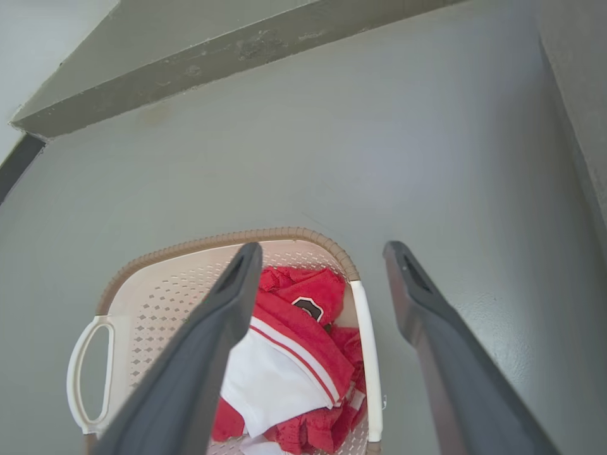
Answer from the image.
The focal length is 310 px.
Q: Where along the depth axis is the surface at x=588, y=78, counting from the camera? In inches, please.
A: About 8.3 inches.
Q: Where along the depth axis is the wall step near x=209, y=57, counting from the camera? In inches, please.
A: About 21.1 inches.
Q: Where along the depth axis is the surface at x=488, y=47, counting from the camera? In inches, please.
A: About 16.3 inches.
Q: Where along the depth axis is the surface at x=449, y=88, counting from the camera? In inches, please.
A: About 16.4 inches.
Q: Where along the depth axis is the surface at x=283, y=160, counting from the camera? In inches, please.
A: About 18.9 inches.
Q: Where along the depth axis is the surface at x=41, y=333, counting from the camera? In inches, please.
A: About 21.6 inches.
